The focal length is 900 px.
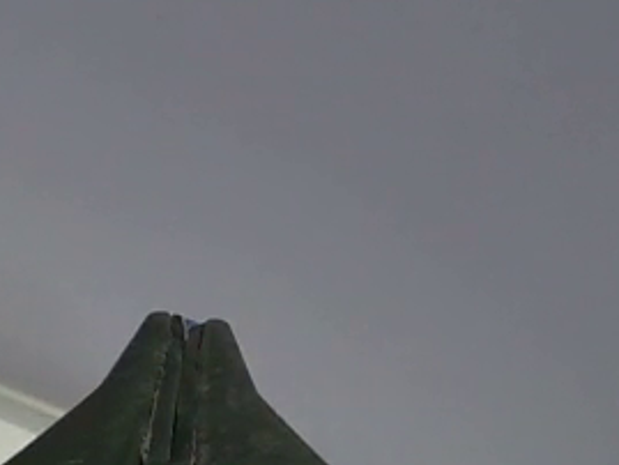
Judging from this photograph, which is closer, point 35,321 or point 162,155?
point 162,155

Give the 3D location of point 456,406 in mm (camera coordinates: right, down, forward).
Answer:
(116, 139, 730)

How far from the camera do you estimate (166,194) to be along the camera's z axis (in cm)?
59.6

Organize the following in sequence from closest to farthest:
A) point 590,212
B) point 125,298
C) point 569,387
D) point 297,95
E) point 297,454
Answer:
point 297,454 → point 297,95 → point 590,212 → point 125,298 → point 569,387

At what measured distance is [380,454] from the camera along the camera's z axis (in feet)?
2.526

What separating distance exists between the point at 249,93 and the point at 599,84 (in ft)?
0.675

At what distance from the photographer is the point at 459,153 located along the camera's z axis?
0.576 meters

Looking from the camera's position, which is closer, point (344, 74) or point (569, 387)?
point (344, 74)

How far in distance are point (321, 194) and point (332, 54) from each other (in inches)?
4.05

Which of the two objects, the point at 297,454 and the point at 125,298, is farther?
the point at 125,298

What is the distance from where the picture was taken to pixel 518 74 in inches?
21.23

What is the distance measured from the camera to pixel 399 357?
695 millimetres

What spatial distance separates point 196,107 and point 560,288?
28.9cm

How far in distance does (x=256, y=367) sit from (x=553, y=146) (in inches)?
11.01

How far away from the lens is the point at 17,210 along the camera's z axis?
603 mm

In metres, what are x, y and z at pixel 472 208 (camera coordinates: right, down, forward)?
(0.106, -0.016, 0.605)

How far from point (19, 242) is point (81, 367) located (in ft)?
0.427

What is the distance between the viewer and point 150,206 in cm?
60.1

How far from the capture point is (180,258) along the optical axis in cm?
63.1

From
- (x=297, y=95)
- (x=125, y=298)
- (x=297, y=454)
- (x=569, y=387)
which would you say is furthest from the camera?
(x=569, y=387)

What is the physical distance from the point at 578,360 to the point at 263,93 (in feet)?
1.079

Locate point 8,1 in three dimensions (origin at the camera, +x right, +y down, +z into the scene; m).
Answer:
(-0.175, -0.134, 0.507)

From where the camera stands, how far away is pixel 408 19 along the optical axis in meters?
0.515
